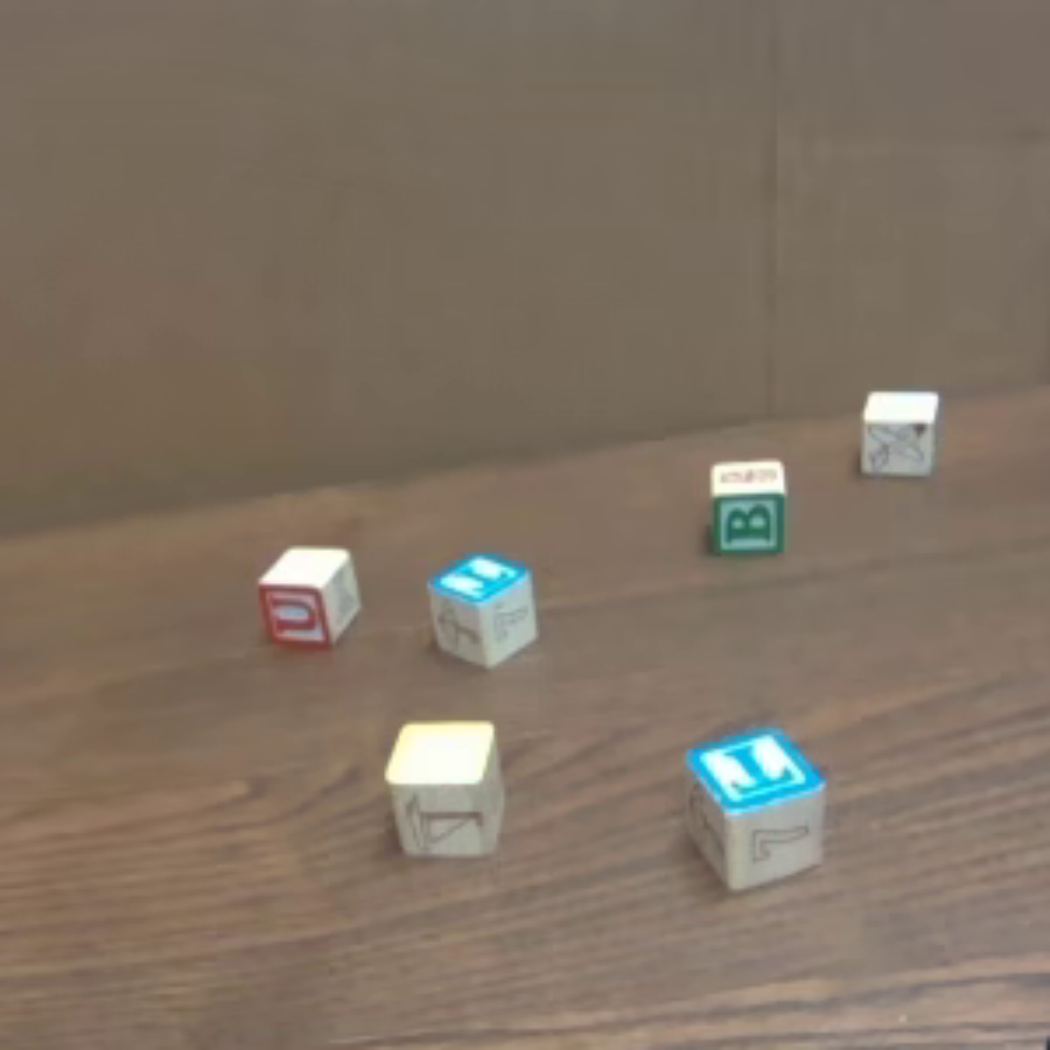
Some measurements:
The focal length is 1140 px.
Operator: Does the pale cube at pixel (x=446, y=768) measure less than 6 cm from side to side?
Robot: yes
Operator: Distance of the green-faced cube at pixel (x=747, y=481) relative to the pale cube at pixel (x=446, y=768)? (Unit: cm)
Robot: 21.0
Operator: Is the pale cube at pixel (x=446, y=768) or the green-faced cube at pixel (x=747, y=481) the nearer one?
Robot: pale cube
